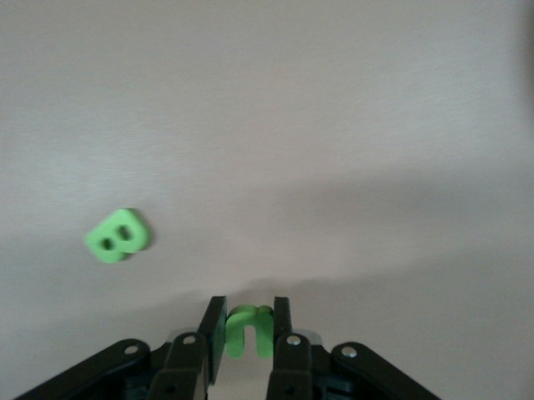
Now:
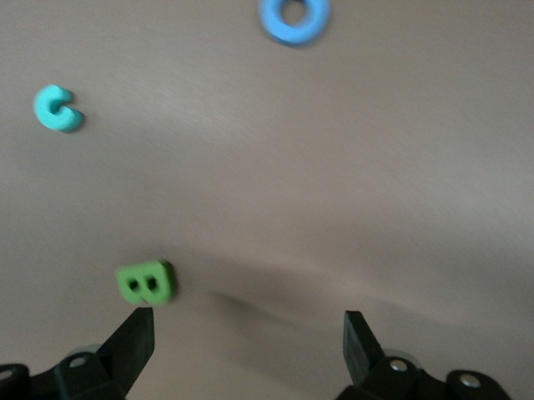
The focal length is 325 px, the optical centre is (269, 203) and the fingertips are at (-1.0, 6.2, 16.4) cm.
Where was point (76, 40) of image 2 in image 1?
out of view
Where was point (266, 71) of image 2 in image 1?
out of view
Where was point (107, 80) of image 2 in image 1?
out of view
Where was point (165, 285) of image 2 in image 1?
[138, 229]
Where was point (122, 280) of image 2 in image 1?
[92, 244]
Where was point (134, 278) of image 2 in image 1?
[105, 237]
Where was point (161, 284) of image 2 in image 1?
[133, 229]
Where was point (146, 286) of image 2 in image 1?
[119, 238]
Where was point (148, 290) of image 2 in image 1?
[122, 241]
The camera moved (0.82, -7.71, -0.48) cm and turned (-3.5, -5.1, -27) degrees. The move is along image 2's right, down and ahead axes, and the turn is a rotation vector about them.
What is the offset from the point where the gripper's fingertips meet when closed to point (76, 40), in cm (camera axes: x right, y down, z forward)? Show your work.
Match in image 1: out of view, so can't triangulate
Depth by eye ≈ 19.1 cm
Right of the camera ≈ -11.5 cm
Down from the camera ≈ -9.7 cm
Offset = (right, down, depth) - fingertips = (-11.5, -9.7, 19.1) - (-1.0, 6.2, 16.4) = (-10.5, -15.9, 2.7) cm
Between the fingers? no
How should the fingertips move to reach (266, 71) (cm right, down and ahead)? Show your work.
Match in image 1: out of view, so can't triangulate
Depth by eye ≈ 17.9 cm
Right of the camera = (x - centre x) · depth / focal length = (266 - 269) · 17.9 / 325 = -0.2 cm
Down from the camera = (y - centre y) · depth / focal length = (71 - 203) · 17.9 / 325 = -7.3 cm
Offset = (right, down, depth) - fingertips = (-0.2, -7.3, 17.9) - (-1.0, 6.2, 16.4) = (0.8, -13.5, 1.5) cm
Between the fingers? no
